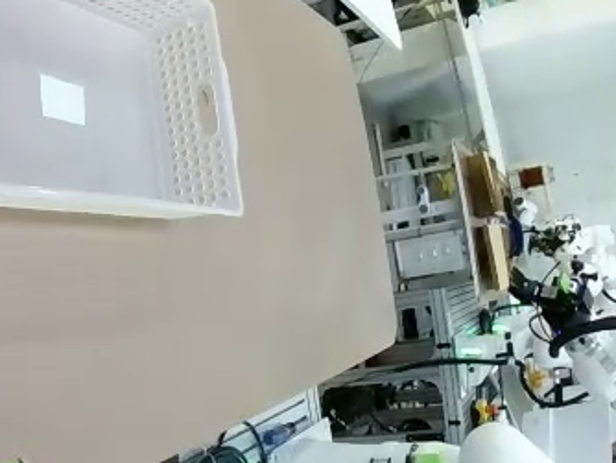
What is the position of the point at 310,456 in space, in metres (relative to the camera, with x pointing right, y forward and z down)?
(0.011, 1.044, 0.363)

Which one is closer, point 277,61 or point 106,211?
point 106,211

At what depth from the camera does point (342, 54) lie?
117.4 cm

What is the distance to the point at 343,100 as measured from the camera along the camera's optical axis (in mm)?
1127

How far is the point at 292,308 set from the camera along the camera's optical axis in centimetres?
81.3

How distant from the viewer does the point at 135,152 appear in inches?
22.83

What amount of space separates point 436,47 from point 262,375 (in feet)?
12.292

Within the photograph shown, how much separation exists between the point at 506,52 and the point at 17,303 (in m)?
4.546

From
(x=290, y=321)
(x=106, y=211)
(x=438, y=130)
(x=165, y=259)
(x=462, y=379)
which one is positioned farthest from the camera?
(x=438, y=130)

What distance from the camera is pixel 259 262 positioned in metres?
0.754

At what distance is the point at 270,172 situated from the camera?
820 mm

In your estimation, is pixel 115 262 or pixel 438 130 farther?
pixel 438 130

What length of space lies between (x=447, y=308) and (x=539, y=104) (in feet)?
10.618

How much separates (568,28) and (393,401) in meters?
3.002

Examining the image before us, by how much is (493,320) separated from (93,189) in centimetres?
247.0

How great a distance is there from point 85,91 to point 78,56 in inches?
1.26

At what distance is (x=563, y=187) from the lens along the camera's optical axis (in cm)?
507.5

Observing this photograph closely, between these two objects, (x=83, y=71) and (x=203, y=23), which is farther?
(x=203, y=23)

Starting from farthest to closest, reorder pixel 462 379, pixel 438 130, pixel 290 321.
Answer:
pixel 438 130, pixel 462 379, pixel 290 321

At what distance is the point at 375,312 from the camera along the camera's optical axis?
42.70 inches

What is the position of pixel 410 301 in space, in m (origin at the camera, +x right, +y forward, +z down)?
(0.387, 2.484, 0.258)

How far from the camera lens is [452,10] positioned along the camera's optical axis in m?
3.774

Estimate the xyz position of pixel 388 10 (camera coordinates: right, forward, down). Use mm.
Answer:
(222, 1688, -577)
